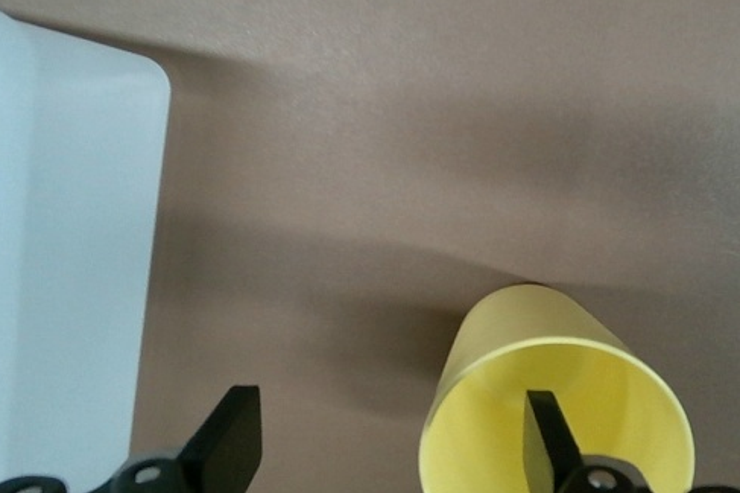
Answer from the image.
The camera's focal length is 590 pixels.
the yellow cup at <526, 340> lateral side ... right
